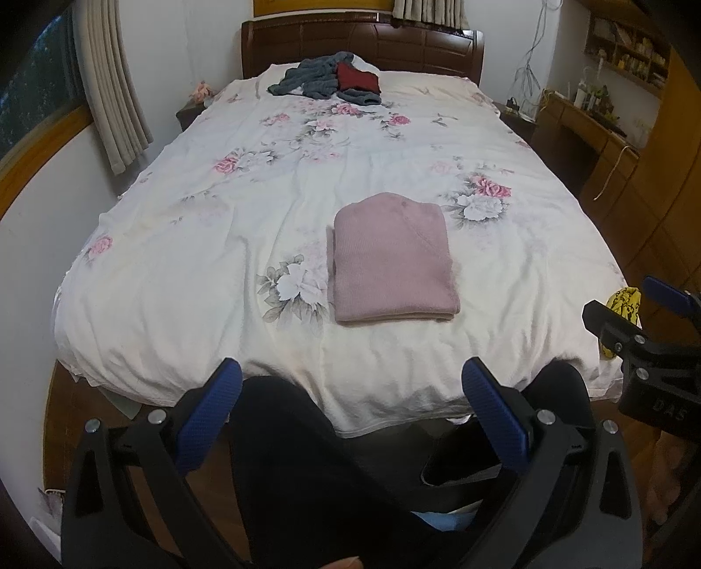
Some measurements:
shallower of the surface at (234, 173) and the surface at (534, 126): The surface at (234, 173)
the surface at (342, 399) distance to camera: 410 mm
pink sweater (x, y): (392, 258)
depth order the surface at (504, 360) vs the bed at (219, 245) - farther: The bed at (219, 245)
